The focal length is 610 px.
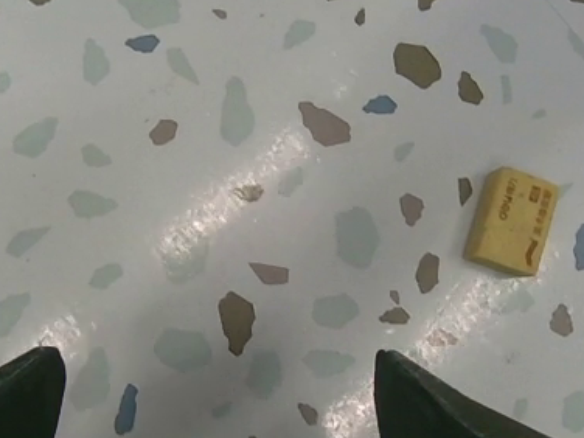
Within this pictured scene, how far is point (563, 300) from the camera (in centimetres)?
21.8

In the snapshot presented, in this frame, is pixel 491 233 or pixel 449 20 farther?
pixel 449 20

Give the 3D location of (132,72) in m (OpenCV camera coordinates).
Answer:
(-0.055, -0.050, 0.207)

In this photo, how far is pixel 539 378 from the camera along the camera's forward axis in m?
0.212

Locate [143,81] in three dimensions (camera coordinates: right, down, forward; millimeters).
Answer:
(-51, -47, 207)

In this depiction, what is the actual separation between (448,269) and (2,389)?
0.152 metres

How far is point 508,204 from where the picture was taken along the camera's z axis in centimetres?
20.7

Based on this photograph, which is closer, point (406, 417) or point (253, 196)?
point (406, 417)

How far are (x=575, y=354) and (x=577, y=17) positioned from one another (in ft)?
0.405

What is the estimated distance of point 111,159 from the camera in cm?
20.2

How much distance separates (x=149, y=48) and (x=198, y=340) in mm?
101

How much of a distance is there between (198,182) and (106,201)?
0.031 m

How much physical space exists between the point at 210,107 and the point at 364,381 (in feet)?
0.350

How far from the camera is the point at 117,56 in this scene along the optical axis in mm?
207

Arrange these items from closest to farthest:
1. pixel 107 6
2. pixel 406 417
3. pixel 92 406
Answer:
pixel 406 417 < pixel 92 406 < pixel 107 6

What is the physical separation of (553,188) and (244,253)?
106mm

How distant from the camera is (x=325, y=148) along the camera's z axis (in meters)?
0.213

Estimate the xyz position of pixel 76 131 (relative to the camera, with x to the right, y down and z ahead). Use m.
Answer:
(-0.072, -0.029, 0.201)

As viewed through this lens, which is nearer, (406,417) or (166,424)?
(406,417)

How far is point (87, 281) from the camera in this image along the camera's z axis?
19.4cm

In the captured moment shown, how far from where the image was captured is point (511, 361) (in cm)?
21.2

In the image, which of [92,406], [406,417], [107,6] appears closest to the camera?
[406,417]

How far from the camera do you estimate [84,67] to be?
0.672 ft
